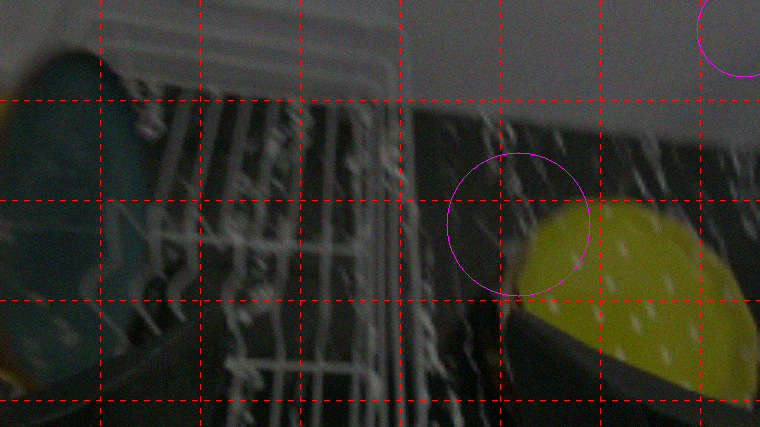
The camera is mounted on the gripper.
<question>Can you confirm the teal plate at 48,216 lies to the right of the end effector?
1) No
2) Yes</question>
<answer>1</answer>
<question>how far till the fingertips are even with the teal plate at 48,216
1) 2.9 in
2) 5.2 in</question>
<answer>2</answer>
